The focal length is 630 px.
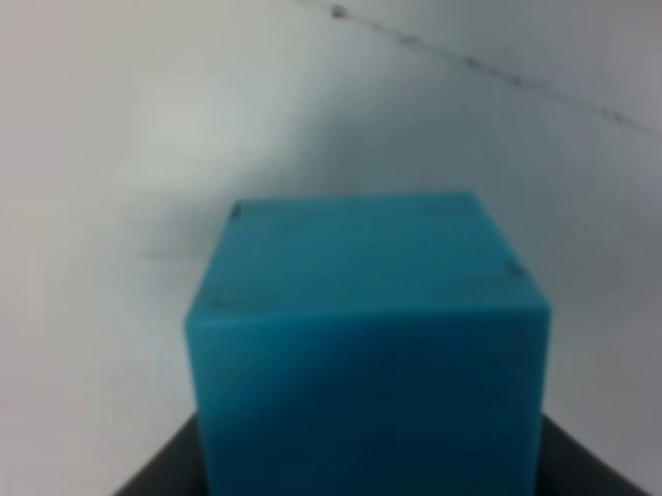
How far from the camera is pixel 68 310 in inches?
6.27

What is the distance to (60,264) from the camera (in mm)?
156

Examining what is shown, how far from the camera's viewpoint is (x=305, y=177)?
15.2 cm

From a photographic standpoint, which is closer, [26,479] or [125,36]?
[125,36]

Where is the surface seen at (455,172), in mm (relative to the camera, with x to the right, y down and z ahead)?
(30, -19, 152)

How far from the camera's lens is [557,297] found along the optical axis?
16.1 cm

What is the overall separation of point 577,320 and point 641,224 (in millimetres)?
28

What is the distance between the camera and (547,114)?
150 millimetres

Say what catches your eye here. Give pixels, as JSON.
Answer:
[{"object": "cyan scattered cube", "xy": [367, 331]}]

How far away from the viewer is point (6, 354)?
16.2 centimetres

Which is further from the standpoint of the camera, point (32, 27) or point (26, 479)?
point (26, 479)

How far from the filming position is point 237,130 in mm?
149

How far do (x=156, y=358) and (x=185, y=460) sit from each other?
58mm

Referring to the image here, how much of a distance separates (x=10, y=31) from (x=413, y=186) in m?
0.098

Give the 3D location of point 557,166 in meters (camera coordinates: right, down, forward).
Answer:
(0.054, -0.020, 0.153)

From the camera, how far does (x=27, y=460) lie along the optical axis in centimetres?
17.0
